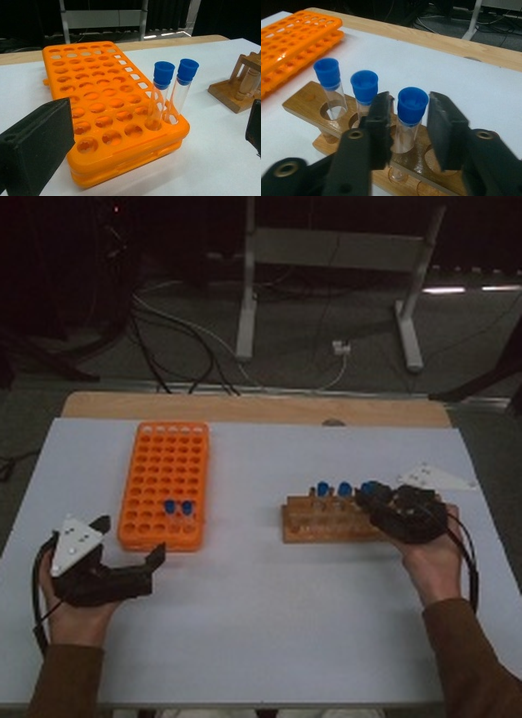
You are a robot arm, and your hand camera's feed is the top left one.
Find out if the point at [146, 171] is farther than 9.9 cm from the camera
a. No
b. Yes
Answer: b. Yes
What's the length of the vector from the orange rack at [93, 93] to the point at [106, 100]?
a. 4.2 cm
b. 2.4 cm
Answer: b. 2.4 cm
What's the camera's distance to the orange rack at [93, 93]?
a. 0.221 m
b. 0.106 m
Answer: a. 0.221 m
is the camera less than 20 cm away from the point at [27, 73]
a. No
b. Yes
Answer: a. No
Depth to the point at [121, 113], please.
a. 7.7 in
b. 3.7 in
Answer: a. 7.7 in
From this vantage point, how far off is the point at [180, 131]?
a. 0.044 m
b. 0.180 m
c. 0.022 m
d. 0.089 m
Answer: b. 0.180 m
